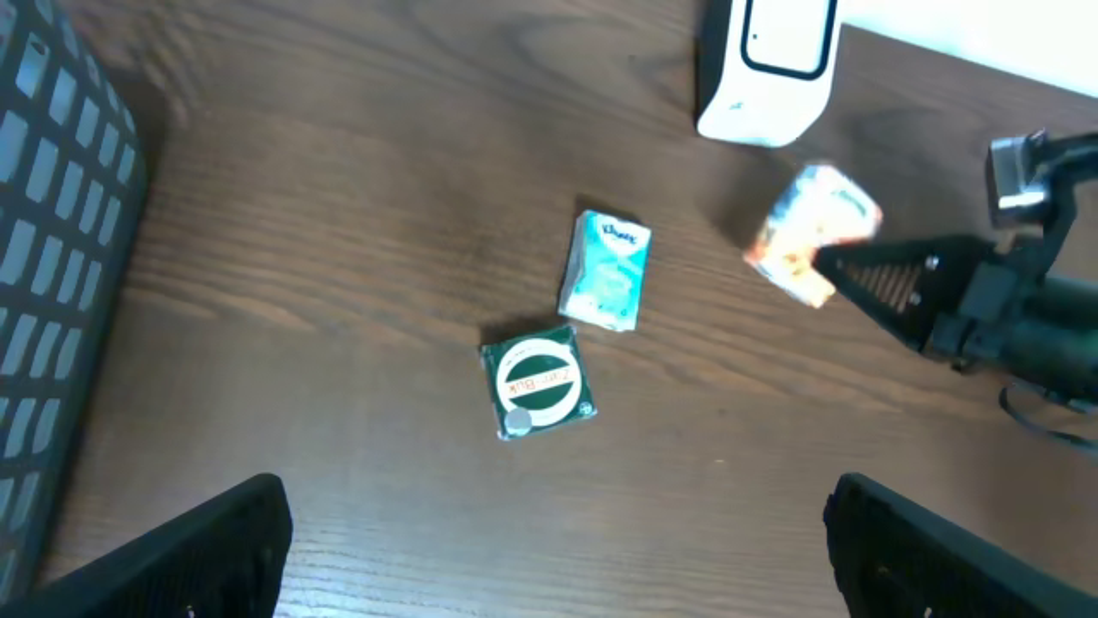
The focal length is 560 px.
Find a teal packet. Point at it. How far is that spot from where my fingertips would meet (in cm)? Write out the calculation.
Where the fingertips would meet: at (548, 507), depth ~ 9.5 cm
Teal packet: at (608, 258), depth ~ 38.1 cm
Ahead = object depth - fingertip depth = 38.1 - 9.5 = 28.6 cm
Right of the fingertips ~ 3.8 cm
Down from the fingertips ~ -6.9 cm
Distance = sqrt(ahead**2 + right**2 + down**2) = sqrt(28.6**2 + 3.8**2 + (-6.9)**2) = 29.7 cm
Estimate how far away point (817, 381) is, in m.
0.44
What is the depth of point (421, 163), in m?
0.40
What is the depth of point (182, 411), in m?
0.34
